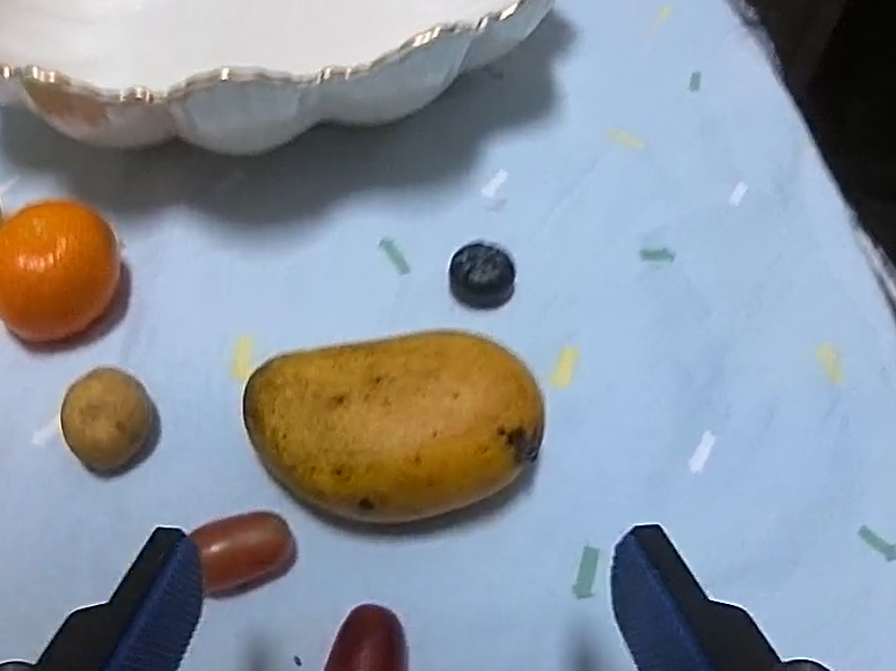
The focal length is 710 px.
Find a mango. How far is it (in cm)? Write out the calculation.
Pixel: (394, 425)
Endpoints: (256, 452), (545, 408)
Size in the image = √((545 - 256)² + (452 - 408)²) = 292 px
True size ≈ 7.2 cm
Depth = focal length · true size / size in the image = 710 · 7.2 / 292 = 17.5 cm
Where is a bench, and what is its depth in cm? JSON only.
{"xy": [721, 361], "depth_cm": 21.3}
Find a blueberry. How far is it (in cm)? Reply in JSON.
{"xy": [480, 274], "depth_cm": 21.7}
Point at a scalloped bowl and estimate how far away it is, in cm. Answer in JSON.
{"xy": [258, 2], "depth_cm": 31.1}
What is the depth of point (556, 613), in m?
0.172
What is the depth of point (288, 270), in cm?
22.9
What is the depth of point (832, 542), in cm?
18.0
